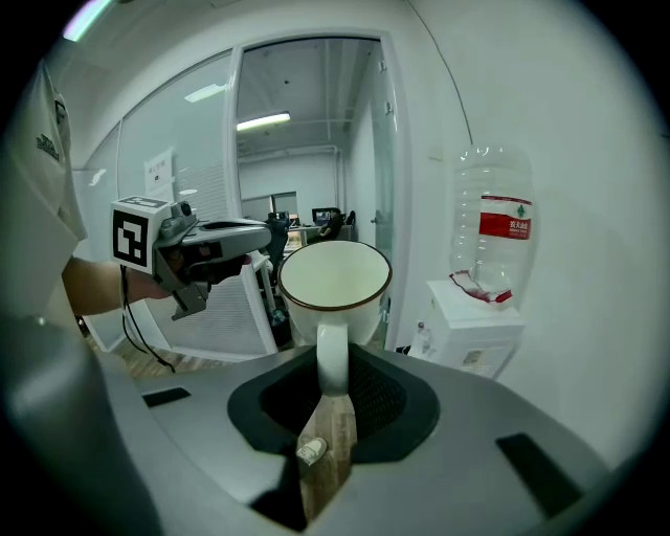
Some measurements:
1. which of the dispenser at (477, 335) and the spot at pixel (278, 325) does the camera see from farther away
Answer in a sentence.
Comparing the spot at pixel (278, 325) and the dispenser at (477, 335), the more distant object is the spot at pixel (278, 325).
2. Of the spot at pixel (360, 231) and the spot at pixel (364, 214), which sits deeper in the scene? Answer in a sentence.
Of the two, the spot at pixel (360, 231) and the spot at pixel (364, 214), the farther is the spot at pixel (360, 231).
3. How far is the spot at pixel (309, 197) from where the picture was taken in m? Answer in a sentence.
Along the camera's viewing axis, the spot at pixel (309, 197) is 4.09 m out.
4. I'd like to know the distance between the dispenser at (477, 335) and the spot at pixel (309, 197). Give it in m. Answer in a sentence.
The 3D distance between the dispenser at (477, 335) and the spot at pixel (309, 197) comes to 4.44 m.
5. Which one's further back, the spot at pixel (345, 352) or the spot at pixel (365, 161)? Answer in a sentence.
Between the spot at pixel (345, 352) and the spot at pixel (365, 161), the object deeper in the scene is the spot at pixel (365, 161).
